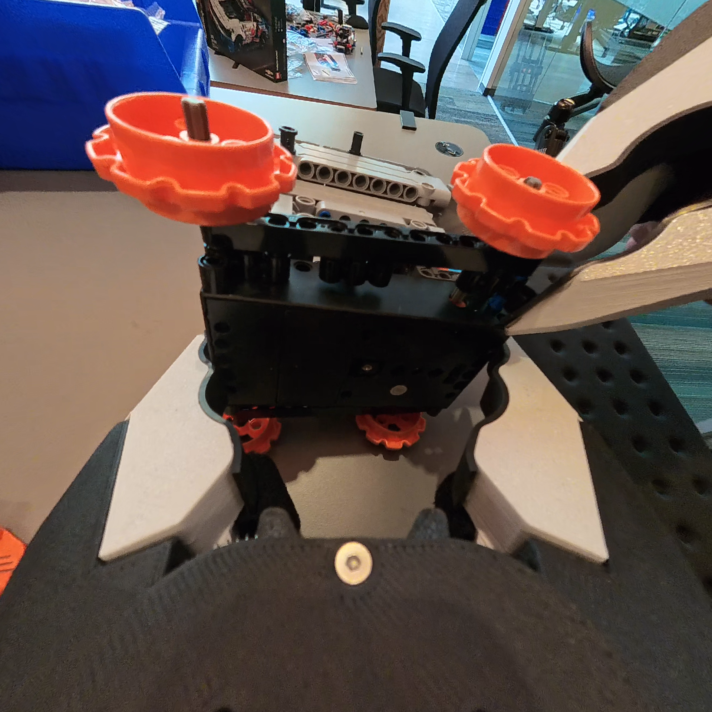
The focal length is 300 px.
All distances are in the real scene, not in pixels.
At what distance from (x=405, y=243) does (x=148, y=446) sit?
8.6cm

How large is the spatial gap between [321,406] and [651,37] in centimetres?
480.6

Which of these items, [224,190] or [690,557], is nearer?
[224,190]

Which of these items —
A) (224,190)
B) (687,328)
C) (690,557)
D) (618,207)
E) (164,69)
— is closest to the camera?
(224,190)

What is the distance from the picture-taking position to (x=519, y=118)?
9.930 ft

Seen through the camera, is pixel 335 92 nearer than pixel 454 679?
No

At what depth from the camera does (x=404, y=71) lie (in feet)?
4.976

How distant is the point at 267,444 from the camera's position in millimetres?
147

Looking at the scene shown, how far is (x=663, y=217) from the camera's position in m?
0.115

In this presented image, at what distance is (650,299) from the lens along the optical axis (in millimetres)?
83

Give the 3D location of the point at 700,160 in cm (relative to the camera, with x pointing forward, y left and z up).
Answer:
(9.8, -11.3, 6.4)

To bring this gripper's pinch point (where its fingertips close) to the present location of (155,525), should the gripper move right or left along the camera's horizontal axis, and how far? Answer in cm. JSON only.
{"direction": "left", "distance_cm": 3.9}

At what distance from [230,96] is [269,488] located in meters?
0.445

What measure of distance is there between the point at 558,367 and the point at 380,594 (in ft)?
0.634

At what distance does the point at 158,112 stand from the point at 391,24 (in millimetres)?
2535

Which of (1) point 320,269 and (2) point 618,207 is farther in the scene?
(2) point 618,207

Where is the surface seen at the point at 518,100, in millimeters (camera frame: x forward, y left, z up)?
(3249, -1773, 2781)

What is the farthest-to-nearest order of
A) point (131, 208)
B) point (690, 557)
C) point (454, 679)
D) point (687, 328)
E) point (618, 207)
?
point (687, 328), point (131, 208), point (690, 557), point (618, 207), point (454, 679)

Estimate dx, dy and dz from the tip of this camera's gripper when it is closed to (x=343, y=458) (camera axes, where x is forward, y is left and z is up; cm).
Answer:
(1.1, 0.7, -7.1)

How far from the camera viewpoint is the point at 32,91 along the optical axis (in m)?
0.203

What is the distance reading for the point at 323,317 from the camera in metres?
0.092

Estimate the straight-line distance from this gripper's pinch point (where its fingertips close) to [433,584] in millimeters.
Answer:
117

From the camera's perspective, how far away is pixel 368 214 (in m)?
0.123

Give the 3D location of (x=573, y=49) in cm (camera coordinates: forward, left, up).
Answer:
(306.9, -223.4, 315.2)

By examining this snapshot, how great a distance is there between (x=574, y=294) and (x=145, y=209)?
29.8cm

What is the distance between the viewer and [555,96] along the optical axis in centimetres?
316.1

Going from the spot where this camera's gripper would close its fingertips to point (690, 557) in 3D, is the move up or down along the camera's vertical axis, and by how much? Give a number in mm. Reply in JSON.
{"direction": "down", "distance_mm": 110}
